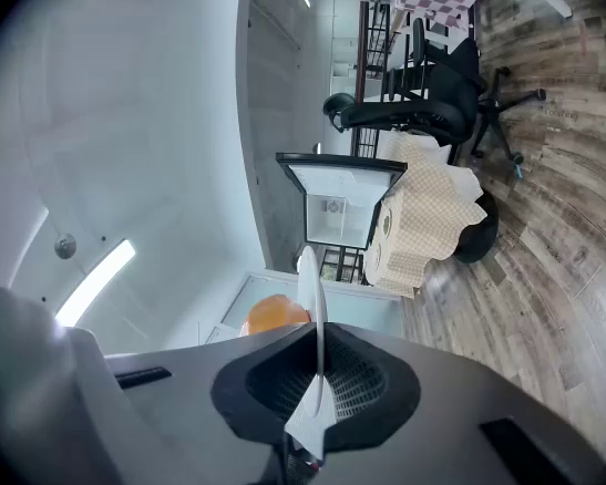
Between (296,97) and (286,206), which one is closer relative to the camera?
(296,97)

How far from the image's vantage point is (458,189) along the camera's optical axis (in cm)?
50.9

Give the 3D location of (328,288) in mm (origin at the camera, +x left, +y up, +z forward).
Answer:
(-386, -711, 2501)

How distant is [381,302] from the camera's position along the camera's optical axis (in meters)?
2.26

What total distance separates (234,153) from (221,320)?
2.10 m

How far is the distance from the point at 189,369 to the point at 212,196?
2.66 m

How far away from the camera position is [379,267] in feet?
2.73

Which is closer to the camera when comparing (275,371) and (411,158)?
(275,371)

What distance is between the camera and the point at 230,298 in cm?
231.1

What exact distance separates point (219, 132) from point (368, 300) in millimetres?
2976

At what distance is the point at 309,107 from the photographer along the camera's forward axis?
10.080ft

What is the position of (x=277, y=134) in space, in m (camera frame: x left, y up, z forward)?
(0.603, 2.387, 3.345)

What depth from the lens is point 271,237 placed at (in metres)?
4.05

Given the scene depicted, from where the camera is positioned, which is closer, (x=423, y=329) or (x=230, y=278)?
(x=423, y=329)

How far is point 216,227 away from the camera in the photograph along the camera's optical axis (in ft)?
8.61

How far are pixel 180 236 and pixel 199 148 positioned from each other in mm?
1488

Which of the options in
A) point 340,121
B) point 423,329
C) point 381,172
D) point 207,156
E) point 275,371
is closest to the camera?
point 275,371

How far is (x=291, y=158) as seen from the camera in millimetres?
562

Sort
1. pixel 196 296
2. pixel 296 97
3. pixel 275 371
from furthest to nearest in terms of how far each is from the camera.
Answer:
1. pixel 296 97
2. pixel 196 296
3. pixel 275 371

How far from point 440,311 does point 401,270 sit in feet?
3.35

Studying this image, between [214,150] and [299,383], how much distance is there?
7.850ft

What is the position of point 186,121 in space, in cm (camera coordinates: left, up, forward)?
(152.2, 153.3, 166.1)

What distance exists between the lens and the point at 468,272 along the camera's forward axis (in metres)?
0.90
